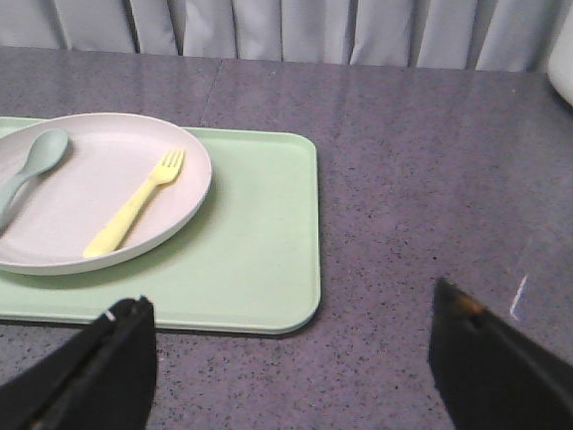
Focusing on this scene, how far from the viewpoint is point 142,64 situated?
0.69 meters

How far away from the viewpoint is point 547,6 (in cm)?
66.0

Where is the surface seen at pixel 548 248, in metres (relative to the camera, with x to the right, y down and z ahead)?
(0.224, 0.028, 0.427)

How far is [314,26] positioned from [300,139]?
249mm

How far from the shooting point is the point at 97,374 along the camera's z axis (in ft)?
0.28

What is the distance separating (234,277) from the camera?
1.263 feet

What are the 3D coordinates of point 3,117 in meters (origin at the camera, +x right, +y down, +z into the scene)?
(-0.312, -0.107, 0.536)

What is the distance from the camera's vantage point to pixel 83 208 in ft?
1.45

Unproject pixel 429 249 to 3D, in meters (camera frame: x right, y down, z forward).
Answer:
(0.121, 0.029, 0.420)

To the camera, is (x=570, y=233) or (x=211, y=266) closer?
(x=211, y=266)

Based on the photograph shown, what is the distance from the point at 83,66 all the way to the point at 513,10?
0.59m

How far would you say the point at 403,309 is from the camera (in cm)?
37.0

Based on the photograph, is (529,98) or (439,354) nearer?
(439,354)

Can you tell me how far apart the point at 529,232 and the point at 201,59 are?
502 millimetres

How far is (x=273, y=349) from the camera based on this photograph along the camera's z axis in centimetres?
33.8

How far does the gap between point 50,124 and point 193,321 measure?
284 millimetres

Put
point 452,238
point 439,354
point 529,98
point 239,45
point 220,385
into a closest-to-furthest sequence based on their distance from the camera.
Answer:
point 439,354, point 220,385, point 452,238, point 529,98, point 239,45

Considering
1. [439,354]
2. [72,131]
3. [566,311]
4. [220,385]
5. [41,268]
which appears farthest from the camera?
[72,131]

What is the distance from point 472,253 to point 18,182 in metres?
0.40

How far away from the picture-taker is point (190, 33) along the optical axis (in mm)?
712

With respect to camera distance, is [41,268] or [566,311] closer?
[41,268]

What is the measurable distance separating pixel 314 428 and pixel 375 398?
0.04 meters

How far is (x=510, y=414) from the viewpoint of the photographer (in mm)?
81
